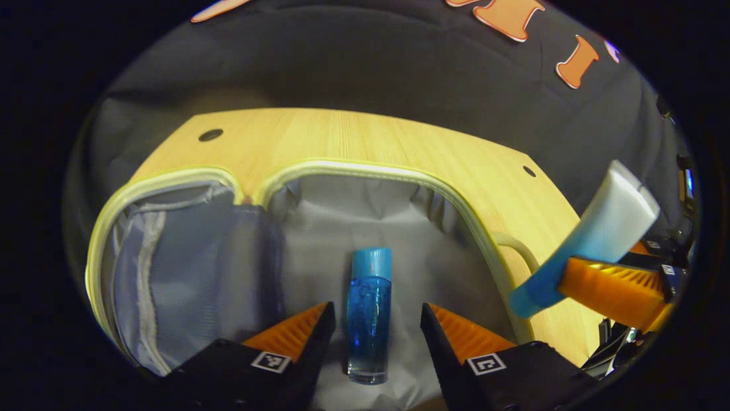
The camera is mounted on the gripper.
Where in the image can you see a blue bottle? (x=367, y=313)
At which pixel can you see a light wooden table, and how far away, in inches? (x=381, y=141), 15 in
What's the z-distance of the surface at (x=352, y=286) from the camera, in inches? 6 in
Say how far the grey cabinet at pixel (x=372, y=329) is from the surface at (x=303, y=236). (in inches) I'd need a view that shows the grey cabinet, and this one doesn't.
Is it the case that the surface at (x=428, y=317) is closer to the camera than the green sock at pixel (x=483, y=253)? No green sock in view, so I can't say.
